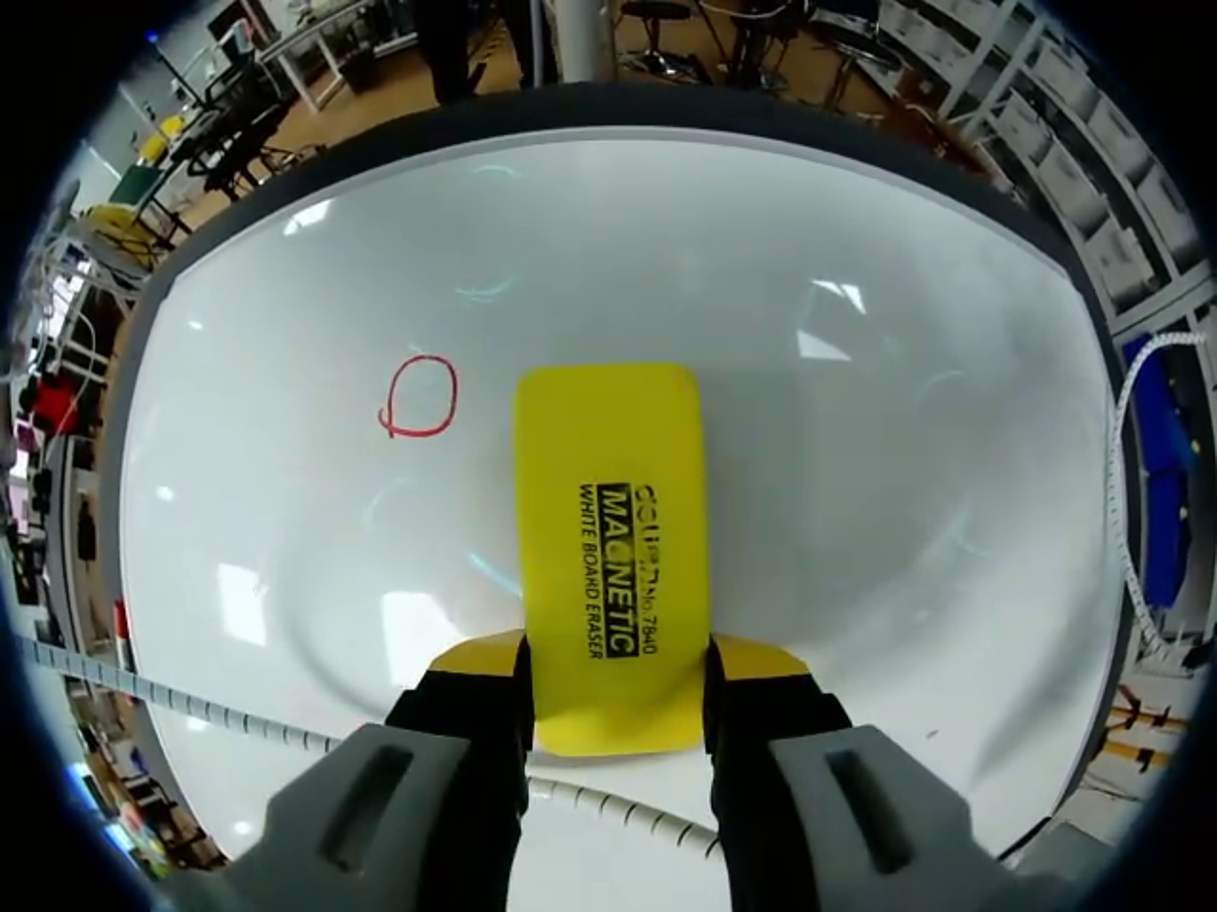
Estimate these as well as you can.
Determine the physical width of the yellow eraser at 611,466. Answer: about 0.043 meters
